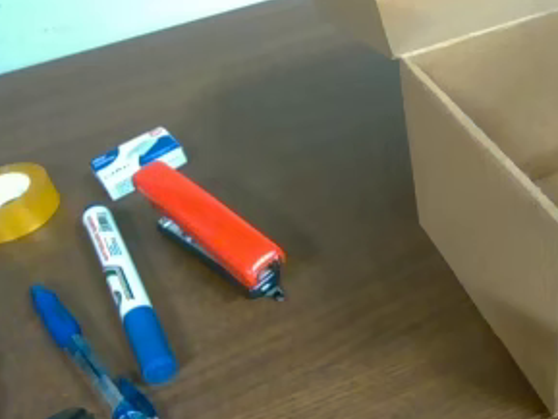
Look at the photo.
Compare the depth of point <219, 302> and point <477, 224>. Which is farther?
Point <219, 302>

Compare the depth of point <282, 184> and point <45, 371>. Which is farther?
Point <282, 184>

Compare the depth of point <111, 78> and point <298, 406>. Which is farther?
Point <111, 78>

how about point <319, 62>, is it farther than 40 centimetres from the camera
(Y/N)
Y

